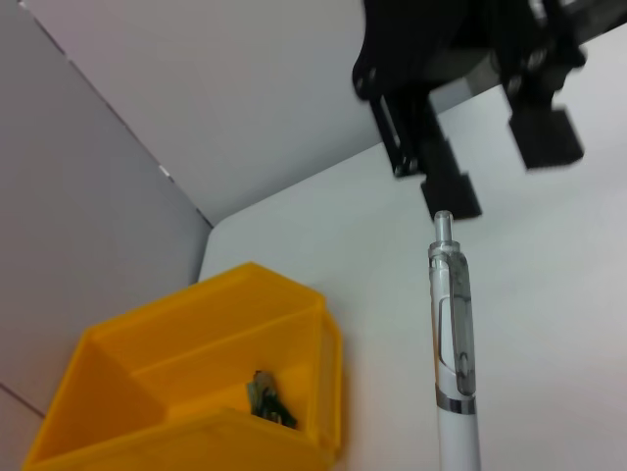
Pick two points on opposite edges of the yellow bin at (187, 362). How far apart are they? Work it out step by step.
Real size ≈ 23.6 cm
Edges: (68, 366), (343, 366)
Size in the image = 343 - 68 = 275 px
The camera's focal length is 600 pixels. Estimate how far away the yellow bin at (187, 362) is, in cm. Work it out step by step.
Distance from the camera = focal length * real size / size in the image = 600 * 23.6 / 275 = 51.5 cm
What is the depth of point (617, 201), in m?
0.489
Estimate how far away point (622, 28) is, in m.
0.654
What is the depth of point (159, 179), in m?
0.800
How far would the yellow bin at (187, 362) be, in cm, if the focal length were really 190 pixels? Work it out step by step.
Distance from the camera = focal length * real size / size in the image = 190 * 23.6 / 275 = 16.3 cm
